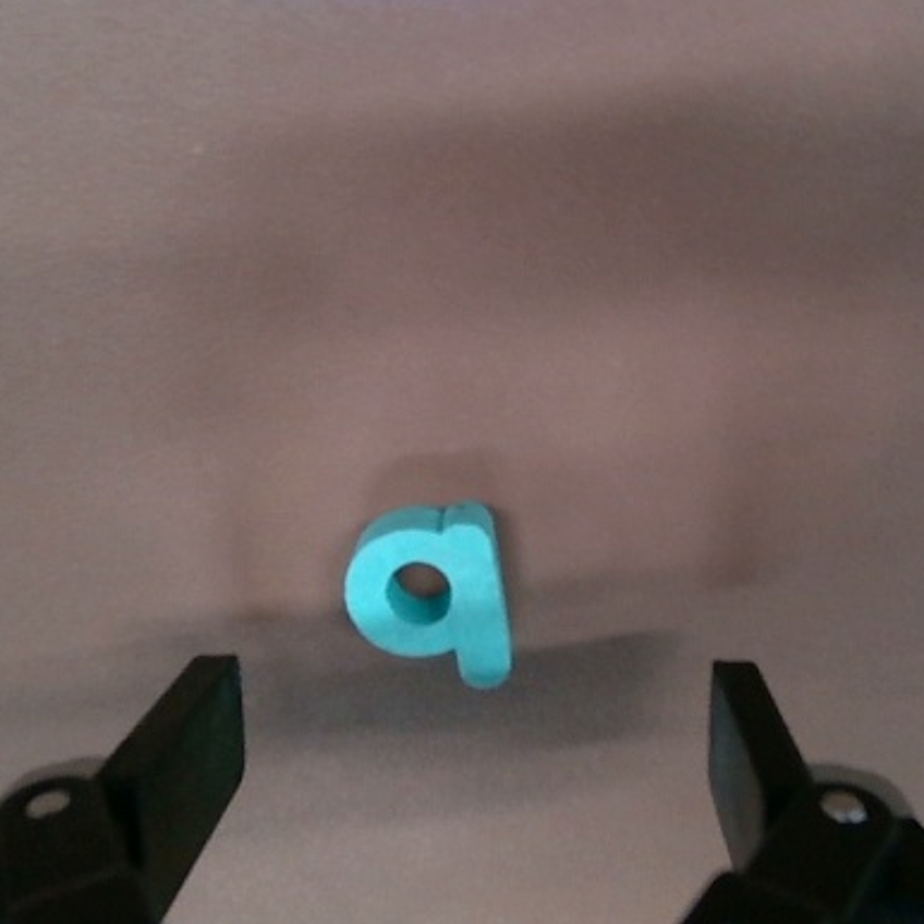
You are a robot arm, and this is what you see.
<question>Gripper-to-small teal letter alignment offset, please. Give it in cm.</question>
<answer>0.3 centimeters left, 1.8 centimeters up</answer>
